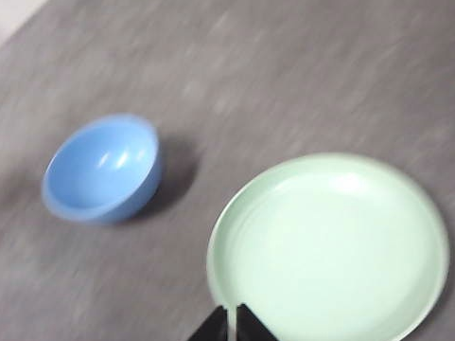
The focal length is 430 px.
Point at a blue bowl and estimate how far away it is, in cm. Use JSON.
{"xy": [103, 174], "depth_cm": 51.7}
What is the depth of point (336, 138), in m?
0.459
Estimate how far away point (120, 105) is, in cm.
59.4
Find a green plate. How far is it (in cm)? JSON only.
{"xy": [330, 243], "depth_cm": 39.4}
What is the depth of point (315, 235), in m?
0.402
